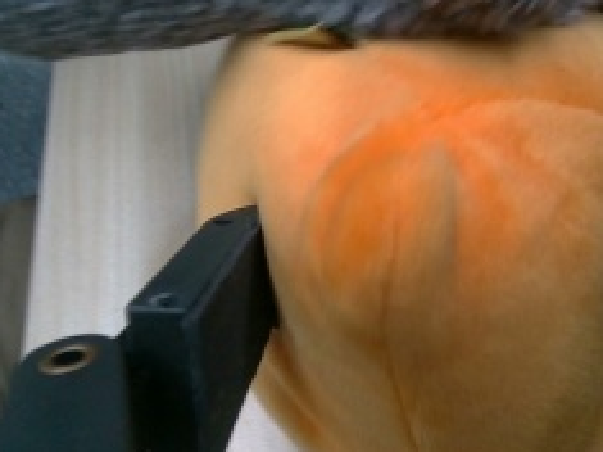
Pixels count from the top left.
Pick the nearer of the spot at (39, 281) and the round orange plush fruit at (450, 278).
round orange plush fruit at (450, 278)
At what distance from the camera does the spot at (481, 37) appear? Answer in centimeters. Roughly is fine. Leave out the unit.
8
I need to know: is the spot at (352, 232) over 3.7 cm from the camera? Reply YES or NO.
YES
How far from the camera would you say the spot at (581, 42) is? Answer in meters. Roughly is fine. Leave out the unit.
0.08
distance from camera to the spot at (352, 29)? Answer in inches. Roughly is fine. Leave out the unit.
3
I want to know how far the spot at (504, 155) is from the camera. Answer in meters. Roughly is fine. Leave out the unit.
0.08
